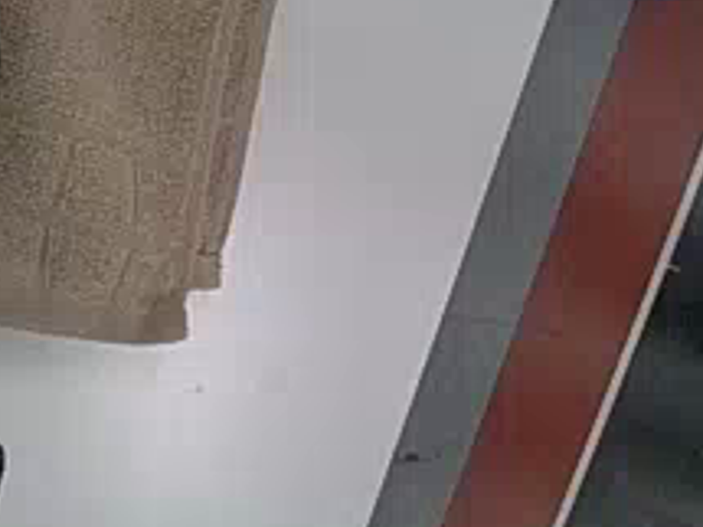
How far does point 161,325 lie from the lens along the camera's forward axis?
26.5cm

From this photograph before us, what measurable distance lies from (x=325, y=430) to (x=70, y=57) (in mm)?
247

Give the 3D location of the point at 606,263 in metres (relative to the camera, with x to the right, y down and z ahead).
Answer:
(0.847, -0.001, 2.469)

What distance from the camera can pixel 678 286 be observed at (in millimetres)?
3013

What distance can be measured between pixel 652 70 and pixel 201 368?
89.95 inches

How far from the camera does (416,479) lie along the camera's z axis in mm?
2041

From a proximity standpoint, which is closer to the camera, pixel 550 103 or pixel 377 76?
pixel 377 76

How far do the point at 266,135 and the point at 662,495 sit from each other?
13.263 feet

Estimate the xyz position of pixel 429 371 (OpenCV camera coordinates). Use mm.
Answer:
(202, 285, 1911)

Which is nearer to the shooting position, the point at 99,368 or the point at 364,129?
the point at 99,368

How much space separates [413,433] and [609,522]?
1.872 metres

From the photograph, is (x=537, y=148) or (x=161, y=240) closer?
(x=161, y=240)

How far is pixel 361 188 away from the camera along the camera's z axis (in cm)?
35.9

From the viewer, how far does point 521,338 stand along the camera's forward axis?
221.6 cm

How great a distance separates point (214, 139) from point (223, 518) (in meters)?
0.201

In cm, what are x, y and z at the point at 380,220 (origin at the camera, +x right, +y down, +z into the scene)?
(1.4, -2.2, 37.4)

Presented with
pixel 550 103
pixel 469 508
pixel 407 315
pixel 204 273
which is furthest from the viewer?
pixel 469 508

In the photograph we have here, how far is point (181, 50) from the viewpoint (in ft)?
0.828

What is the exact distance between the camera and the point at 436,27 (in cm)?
36.0

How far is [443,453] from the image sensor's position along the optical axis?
209.7cm

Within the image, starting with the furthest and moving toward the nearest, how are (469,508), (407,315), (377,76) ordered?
(469,508) > (407,315) > (377,76)

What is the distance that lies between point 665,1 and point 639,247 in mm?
839

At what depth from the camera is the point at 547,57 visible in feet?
6.064
